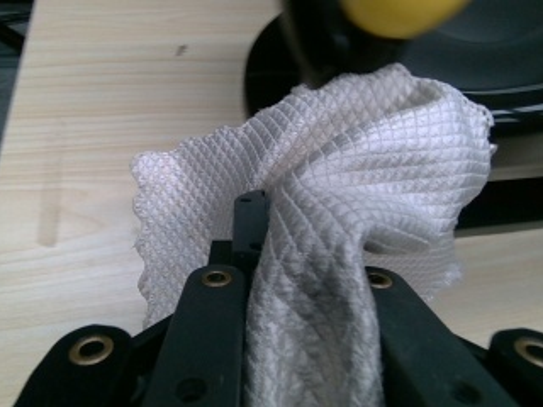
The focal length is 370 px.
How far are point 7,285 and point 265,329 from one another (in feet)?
0.509

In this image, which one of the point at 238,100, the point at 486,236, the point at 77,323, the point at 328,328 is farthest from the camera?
the point at 238,100

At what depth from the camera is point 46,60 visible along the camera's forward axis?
0.246 meters

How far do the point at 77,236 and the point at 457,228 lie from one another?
205mm

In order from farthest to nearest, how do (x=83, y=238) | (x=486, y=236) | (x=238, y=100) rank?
(x=238, y=100) > (x=486, y=236) > (x=83, y=238)

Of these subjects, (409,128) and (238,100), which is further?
(238,100)

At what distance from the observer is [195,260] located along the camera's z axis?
12.6 cm

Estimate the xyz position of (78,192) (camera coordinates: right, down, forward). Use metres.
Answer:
(-0.105, -0.006, 0.194)

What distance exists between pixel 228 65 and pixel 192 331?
9.55 inches

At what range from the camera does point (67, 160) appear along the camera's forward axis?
20.4 centimetres

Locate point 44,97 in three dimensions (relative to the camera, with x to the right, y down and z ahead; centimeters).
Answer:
(-14.7, -6.9, 22.7)

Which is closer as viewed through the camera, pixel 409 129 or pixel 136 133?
pixel 409 129

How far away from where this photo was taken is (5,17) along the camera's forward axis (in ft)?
3.942

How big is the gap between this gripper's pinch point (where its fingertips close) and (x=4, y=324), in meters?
0.134

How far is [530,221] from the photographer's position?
0.224m

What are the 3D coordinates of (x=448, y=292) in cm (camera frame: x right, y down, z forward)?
(9.1, 4.6, 19.5)

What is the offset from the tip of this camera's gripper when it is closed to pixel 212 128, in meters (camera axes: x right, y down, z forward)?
(-0.039, -0.056, 0.119)

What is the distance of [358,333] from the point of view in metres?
0.064

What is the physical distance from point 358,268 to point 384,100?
0.049 m

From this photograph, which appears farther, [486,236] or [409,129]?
[486,236]

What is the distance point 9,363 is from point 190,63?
21.3cm

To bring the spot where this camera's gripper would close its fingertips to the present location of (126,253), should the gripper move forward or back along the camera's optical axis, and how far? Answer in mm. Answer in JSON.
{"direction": "forward", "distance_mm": 66}

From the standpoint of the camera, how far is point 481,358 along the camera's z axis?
0.213 feet

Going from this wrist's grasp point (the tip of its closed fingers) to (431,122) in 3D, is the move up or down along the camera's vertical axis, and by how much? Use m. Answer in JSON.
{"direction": "up", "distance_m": 0.027}

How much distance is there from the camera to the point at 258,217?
8.9 centimetres

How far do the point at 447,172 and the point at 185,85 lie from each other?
0.661 feet

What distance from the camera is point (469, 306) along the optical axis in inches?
7.60
